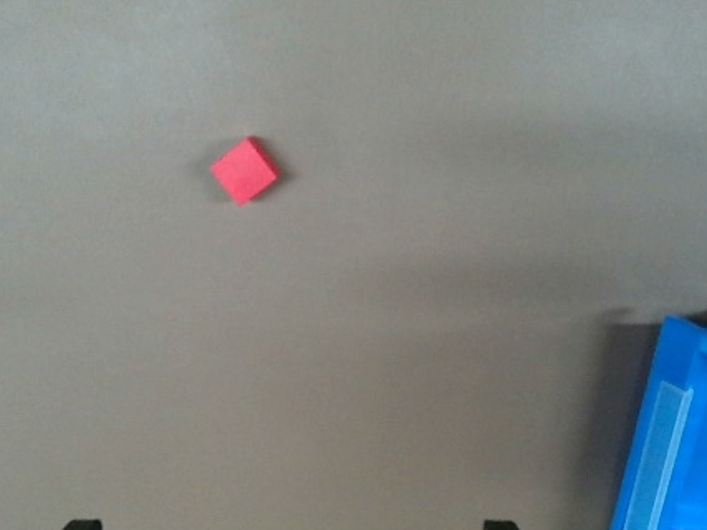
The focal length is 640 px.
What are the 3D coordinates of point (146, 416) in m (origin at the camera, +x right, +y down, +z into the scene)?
(-0.176, 0.128, 0.530)

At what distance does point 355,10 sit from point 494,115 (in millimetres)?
123

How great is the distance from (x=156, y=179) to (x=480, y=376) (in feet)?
0.988

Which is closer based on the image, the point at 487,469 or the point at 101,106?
the point at 101,106

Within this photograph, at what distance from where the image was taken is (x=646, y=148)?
0.489 meters

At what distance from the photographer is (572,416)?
0.539m

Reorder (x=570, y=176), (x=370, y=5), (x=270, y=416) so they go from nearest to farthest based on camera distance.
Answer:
(x=370, y=5) → (x=570, y=176) → (x=270, y=416)

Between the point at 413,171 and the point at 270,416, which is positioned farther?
the point at 270,416

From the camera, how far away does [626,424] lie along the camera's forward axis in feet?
1.779

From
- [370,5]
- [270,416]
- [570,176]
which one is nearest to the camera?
[370,5]

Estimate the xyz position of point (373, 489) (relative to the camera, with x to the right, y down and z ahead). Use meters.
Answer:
(0.017, 0.197, 0.551)

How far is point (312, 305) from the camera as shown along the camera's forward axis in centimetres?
51.1

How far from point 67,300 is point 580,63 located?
42.7 cm

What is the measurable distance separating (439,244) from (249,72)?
0.189 meters

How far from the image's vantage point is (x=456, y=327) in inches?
20.40

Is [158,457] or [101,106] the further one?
[158,457]

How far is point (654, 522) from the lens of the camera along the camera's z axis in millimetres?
491

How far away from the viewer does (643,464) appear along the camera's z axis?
0.506m

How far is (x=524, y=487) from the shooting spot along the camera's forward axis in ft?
1.818

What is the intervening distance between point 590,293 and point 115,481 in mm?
432

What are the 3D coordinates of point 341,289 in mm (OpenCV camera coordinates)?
(-9, 20, 508)

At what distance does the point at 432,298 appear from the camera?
0.512 meters

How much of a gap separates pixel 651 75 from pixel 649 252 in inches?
5.15
